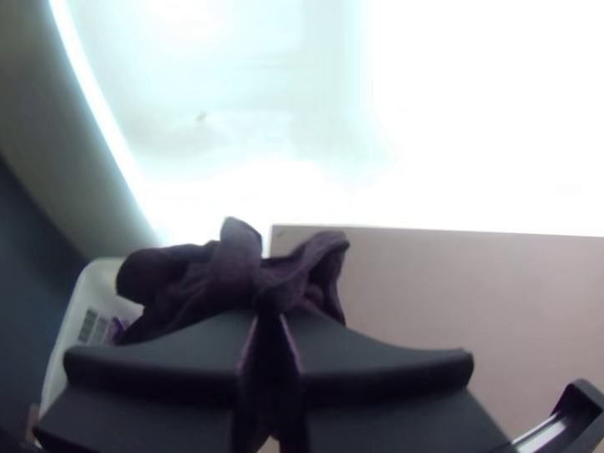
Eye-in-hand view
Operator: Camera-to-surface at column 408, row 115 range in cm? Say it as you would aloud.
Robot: fifty centimetres
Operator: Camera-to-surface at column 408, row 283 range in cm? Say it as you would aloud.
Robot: forty-eight centimetres
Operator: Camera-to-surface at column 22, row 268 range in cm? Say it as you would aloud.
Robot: fifty-three centimetres
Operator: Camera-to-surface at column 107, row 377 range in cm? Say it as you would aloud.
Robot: four centimetres
